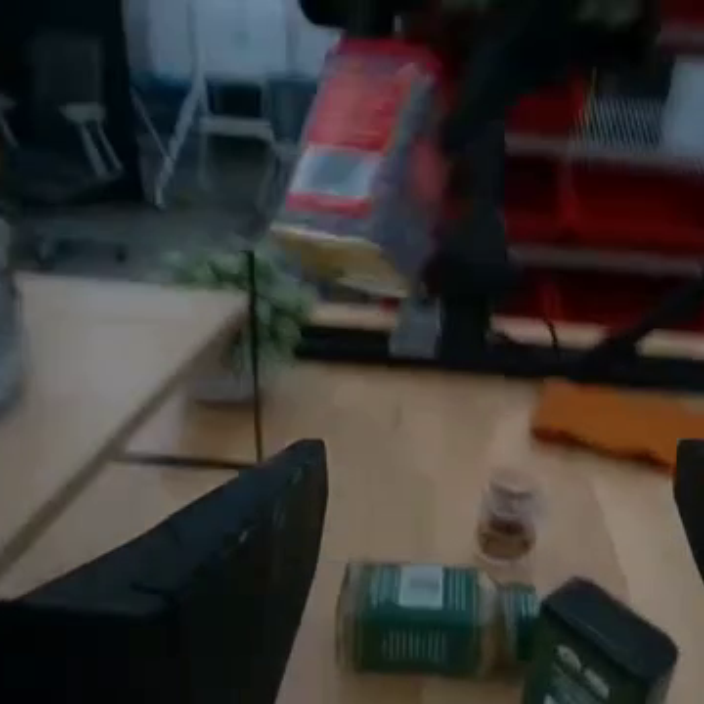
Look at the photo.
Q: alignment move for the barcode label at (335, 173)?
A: 51 millimetres to the left, 40 millimetres up
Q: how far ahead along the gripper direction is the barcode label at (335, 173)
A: 143 millimetres
